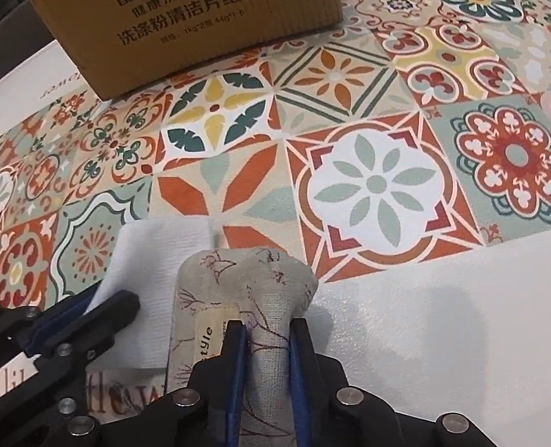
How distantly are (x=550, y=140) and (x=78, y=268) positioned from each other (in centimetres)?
32.0

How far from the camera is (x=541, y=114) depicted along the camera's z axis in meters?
0.175

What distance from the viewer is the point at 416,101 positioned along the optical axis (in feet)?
0.667

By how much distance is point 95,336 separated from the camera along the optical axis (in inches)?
5.11

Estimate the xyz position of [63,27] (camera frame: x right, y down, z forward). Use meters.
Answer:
(-0.170, -0.163, 0.212)

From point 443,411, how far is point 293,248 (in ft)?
0.350

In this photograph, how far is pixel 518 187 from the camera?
15.8cm

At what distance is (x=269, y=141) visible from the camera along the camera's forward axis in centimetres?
21.5

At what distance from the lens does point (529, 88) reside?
0.616 ft

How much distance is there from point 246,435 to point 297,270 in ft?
0.206

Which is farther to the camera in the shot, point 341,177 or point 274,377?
point 341,177

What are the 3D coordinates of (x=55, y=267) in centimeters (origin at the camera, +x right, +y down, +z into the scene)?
(-15.9, 3.0, 21.4)

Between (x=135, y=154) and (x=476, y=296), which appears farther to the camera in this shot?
(x=135, y=154)

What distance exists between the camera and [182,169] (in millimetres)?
223

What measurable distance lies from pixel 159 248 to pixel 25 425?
0.110m

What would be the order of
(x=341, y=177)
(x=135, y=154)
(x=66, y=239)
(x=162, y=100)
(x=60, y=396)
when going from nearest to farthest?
(x=60, y=396)
(x=341, y=177)
(x=66, y=239)
(x=135, y=154)
(x=162, y=100)

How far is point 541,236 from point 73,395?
224mm

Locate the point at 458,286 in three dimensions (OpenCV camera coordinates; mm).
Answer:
(85, 29, 144)

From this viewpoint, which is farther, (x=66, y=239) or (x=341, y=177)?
(x=66, y=239)

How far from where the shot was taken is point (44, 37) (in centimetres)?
55.0

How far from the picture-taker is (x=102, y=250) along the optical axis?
208mm

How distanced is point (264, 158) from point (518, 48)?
0.234 m

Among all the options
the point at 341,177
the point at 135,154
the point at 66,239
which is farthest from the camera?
the point at 135,154
